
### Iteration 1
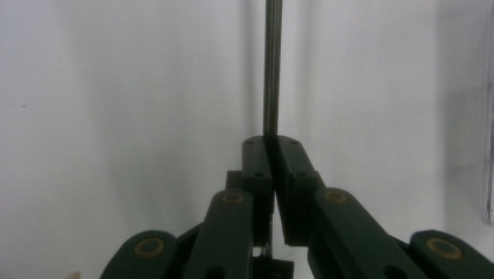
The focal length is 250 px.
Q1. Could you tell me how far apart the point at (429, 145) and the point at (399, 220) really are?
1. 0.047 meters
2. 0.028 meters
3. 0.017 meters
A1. 1. 0.047 meters

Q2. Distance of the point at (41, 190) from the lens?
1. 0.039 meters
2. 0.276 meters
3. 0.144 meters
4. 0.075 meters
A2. 3. 0.144 meters

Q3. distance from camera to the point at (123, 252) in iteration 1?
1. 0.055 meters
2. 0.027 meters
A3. 1. 0.055 meters

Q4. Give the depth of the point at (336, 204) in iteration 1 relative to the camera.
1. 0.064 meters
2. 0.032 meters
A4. 1. 0.064 meters


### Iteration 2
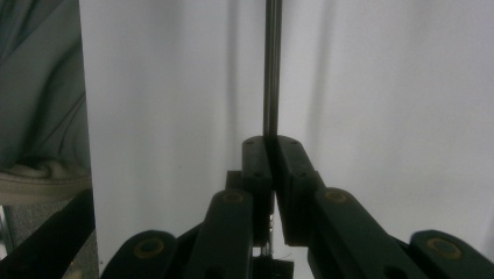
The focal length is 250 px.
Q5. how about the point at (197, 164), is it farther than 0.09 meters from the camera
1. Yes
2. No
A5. 1. Yes

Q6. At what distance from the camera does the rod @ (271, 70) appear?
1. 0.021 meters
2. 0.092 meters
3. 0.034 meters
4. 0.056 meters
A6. 2. 0.092 meters

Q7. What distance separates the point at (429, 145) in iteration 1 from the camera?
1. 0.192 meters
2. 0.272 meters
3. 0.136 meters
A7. 3. 0.136 meters


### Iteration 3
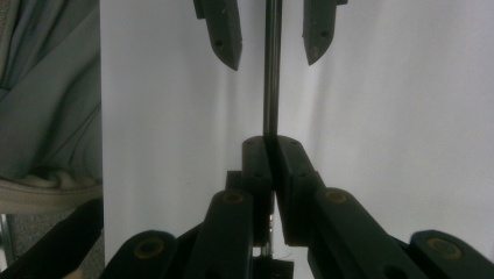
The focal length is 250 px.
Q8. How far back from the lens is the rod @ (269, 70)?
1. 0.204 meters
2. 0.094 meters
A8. 2. 0.094 meters


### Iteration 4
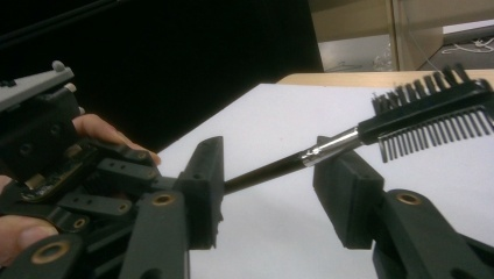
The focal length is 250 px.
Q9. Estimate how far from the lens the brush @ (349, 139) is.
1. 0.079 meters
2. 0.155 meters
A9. 1. 0.079 meters

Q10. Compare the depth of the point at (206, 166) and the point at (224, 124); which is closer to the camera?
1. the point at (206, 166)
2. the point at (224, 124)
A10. 1. the point at (206, 166)

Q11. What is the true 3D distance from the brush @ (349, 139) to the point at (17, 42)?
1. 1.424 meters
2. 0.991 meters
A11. 2. 0.991 meters

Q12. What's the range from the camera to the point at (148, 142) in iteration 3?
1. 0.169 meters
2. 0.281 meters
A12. 1. 0.169 meters

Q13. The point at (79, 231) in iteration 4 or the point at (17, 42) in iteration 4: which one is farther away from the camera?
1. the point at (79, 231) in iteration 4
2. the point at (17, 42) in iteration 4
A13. 2. the point at (17, 42) in iteration 4

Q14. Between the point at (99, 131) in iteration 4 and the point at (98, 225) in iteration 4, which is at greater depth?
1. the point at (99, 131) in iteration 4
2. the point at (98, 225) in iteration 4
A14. 1. the point at (99, 131) in iteration 4

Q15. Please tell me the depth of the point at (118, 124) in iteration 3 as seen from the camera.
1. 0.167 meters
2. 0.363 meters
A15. 1. 0.167 meters

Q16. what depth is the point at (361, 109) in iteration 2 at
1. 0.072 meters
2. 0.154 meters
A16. 2. 0.154 meters

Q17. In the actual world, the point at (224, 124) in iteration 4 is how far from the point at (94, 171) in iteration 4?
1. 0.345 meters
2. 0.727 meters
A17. 1. 0.345 meters

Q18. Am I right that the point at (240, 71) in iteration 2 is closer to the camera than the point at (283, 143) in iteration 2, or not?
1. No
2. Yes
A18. 1. No

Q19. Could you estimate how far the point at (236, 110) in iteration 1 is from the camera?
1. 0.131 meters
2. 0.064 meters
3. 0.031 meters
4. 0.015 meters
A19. 1. 0.131 meters

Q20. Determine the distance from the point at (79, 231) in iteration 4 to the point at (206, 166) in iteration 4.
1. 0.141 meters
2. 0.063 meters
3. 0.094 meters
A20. 3. 0.094 meters

